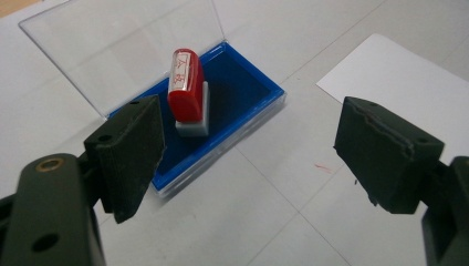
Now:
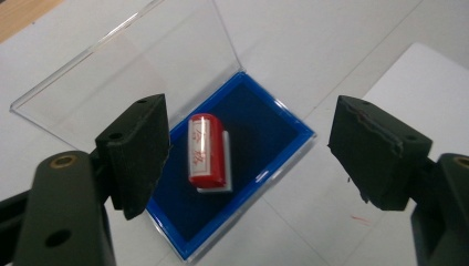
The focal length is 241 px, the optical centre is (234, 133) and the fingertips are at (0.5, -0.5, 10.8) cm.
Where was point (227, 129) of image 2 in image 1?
[207, 80]
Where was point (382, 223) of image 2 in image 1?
[342, 171]
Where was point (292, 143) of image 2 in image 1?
[264, 99]
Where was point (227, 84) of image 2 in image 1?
[212, 52]
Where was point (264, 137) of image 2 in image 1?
[241, 93]
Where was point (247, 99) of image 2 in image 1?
[228, 63]
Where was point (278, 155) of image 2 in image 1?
[251, 107]
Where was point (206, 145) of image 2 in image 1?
[186, 69]
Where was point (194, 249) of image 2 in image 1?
[168, 182]
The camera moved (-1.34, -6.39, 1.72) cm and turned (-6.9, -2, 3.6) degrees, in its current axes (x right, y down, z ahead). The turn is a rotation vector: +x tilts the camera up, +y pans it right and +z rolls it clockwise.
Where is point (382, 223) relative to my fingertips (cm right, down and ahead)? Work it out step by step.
In image 1: (342, 171)
Lens distortion: small
Without the rotation = (342, 171) rotated by (6.9, 2, -3.6) degrees = (352, 135)
Parallax in y = 135 − 223 = -88 px
Pixels from centre = 135 − 133 = 2 px
Depth = (focal length × move down − pixels from centre × move ahead) ÷ parallax = (241 × (-6.39) − 2 × 1.72) ÷ (-88) = (-1539.99 − 3.44) ÷ (-88) = -1543.43 ÷ (-88) = 17.5 cm
Right of the camera = (x − centre x) × depth ÷ focal length = (382 − 234) × 17.5 ÷ 241 = 10.7 cm
Down from the camera = (y − centre y) × depth ÷ focal length = (223 − 133) × 17.5 ÷ 241 = 6.5 cm
Offset = (right, down, depth) − fingertips = (10.7, 6.5, 17.5) − (0.5, -0.5, 10.8) = (10.2, 7.0, 6.7) cm
Between the fingers? no
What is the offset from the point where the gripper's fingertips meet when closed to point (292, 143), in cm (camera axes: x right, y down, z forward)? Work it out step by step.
In image 1: (264, 99)
Lens distortion: small
Without the rotation = (264, 99) rotated by (6.9, 2, -3.6) degrees = (270, 66)
Parallax in y = 66 − 143 = -77 px
Pixels from centre = 66 − 133 = -67 px
Depth = (focal length × move down − pixels from centre × move ahead) ÷ parallax = (241 × (-6.39) − (-67) × 1.72) ÷ (-77) = (-1539.99 − (-115.24)) ÷ (-77) = -1424.75 ÷ (-77) = 18.5 cm
Right of the camera = (x − centre x) × depth ÷ focal length = (292 − 234) × 18.5 ÷ 241 = 4.5 cm
Down from the camera = (y − centre y) × depth ÷ focal length = (143 − 133) × 18.5 ÷ 241 = 0.8 cm
Offset = (right, down, depth) − fingertips = (4.5, 0.8, 18.5) − (0.5, -0.5, 10.8) = (4.0, 1.3, 7.7) cm
Between the fingers? no
